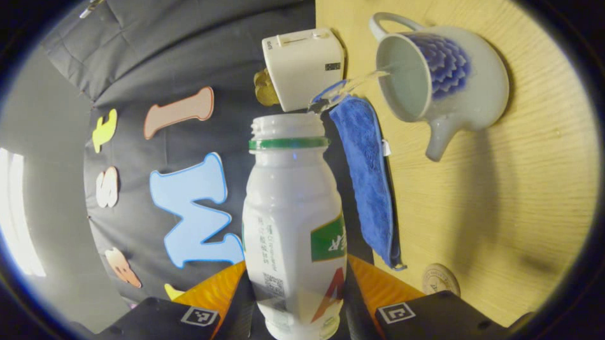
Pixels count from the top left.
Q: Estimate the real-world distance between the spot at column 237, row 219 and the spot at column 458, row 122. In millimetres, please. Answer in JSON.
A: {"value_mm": 555}
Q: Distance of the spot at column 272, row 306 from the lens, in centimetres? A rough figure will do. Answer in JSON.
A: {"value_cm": 10}
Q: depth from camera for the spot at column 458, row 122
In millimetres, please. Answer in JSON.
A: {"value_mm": 89}
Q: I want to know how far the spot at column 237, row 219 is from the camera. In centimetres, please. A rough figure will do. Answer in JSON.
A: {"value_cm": 54}
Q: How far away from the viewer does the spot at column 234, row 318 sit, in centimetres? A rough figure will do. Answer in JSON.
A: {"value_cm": 6}
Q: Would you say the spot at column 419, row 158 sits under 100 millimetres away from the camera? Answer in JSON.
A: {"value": false}
